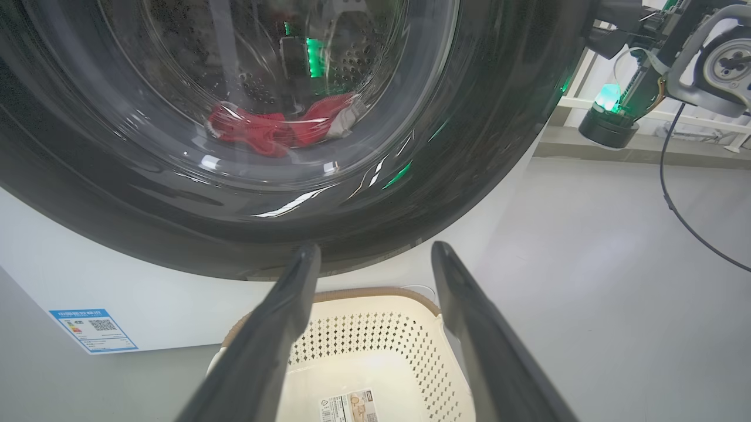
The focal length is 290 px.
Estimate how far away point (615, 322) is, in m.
0.613
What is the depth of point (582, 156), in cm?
136.6
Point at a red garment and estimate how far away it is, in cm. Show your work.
Pixel: (272, 133)
Opposite edges: (211, 131), (330, 124)
Span in the image = √((330 - 211)² + (131 - 124)²) = 119 px
True span ≈ 13.2 cm
Depth = focal length × true span / span in the image = 290 × 13.2 / 119 = 32.2 cm
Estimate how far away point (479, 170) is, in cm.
27.0
